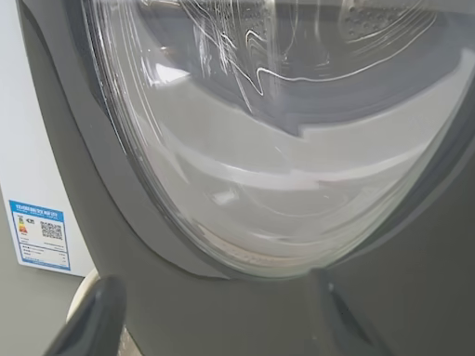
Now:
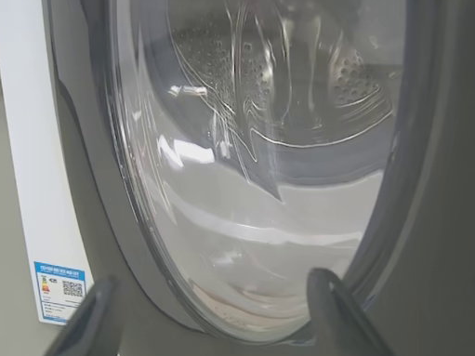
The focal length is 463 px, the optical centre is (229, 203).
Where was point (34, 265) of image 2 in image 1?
[9, 204]
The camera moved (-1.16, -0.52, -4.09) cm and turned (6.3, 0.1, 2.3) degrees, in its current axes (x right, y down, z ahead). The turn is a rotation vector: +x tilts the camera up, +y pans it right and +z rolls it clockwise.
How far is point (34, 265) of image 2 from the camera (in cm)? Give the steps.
In image 1: (9, 204)
Lens distortion: small
Corrected for the turn = (9, 204) rotated by (-6.3, -0.1, -2.3) degrees = (8, 264)
Parallax in x = 8 - 34 = -26 px
Pixels from centre = 8 - 229 = -221 px
Depth = (focal length * move right - pixels from centre * move ahead) / parallax = (463 * (-1.16) - (-221) * (-4.09)) / (-26) = (-537.08 - 903.89) / (-26) = -1440.97 / (-26) = 55.4 cm
